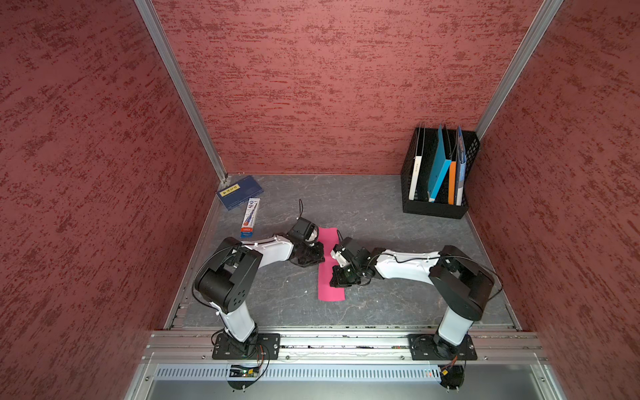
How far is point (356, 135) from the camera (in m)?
1.08
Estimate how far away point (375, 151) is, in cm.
115.6
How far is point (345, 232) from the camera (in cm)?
102.4
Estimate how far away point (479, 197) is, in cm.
107.3
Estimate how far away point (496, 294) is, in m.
0.51
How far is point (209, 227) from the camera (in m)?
1.07
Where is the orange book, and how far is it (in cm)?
(452, 172), 91.2 cm
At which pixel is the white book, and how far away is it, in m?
(417, 160), 0.887 m
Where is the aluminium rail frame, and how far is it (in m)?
(507, 365), 0.775 m
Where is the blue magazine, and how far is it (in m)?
(460, 167), 0.862 m
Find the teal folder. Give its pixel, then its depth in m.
(439, 168), 0.891 m
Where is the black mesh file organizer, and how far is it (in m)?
(435, 179), 0.945 m
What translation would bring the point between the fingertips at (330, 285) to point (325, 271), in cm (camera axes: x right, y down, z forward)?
-2.1, -4.6, 1.6
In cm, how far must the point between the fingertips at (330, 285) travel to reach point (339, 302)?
6.3
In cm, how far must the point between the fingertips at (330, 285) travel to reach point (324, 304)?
6.7
